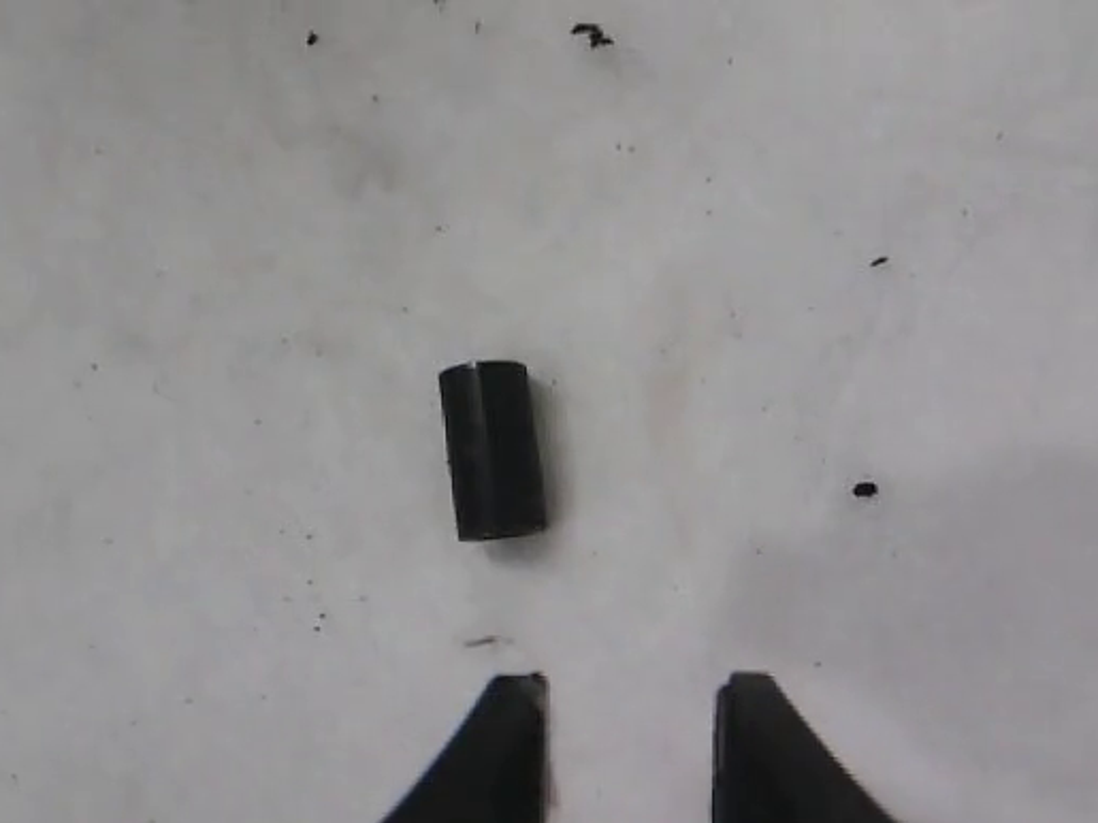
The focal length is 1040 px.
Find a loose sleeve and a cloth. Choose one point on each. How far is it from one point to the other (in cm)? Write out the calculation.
Loose sleeve: at (491, 450), depth ≈ 20.4 cm
Cloth: at (964, 323), depth ≈ 20.5 cm
Gap in the image plane ≈ 9.6 cm
Depth gap = 20.5 − 20.4 = 0.1 cm
Total distance = √(gap in the image plane² + depth gap²) = √(9.6² + 0.1²) = 9.6 cm
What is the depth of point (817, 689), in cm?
20.4
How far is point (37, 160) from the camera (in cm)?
23.9
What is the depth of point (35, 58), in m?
0.24
